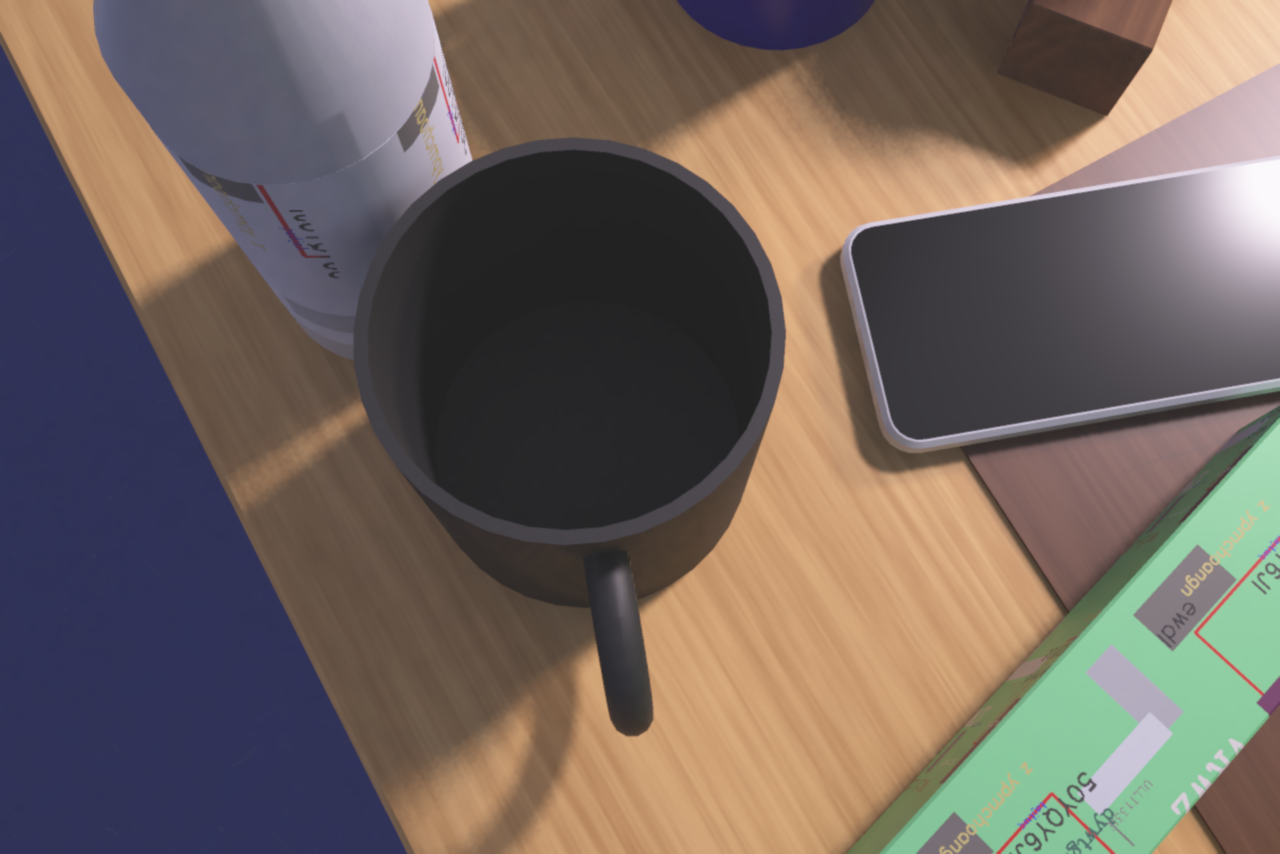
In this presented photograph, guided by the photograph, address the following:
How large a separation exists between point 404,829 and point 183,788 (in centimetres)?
94.5

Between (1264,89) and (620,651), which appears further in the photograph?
(1264,89)

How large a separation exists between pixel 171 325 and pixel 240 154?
0.137 meters

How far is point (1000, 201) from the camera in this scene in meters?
0.358

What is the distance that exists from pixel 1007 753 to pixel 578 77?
9.07 inches

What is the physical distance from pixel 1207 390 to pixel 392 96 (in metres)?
0.234

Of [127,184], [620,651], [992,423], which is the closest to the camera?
[620,651]

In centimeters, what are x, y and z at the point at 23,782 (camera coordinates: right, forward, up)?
(-57.9, 115.9, -33.4)

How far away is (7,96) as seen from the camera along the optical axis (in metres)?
1.361

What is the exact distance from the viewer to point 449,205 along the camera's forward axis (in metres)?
0.273

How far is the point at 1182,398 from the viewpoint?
340mm

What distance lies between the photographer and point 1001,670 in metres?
0.329

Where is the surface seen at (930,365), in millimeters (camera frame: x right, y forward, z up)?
(81, 342, 17)

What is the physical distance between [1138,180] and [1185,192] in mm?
14

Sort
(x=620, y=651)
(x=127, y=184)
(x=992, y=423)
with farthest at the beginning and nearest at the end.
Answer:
(x=127, y=184)
(x=992, y=423)
(x=620, y=651)

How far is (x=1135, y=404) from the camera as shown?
0.339 meters

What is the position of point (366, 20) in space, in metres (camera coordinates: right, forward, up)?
(-0.050, 0.227, 0.075)

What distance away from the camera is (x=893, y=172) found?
0.370 m

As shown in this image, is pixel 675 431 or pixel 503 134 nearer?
pixel 675 431

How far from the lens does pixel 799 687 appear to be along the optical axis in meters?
0.328

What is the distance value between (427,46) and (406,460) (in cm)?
8.4

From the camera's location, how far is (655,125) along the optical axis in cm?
37.4
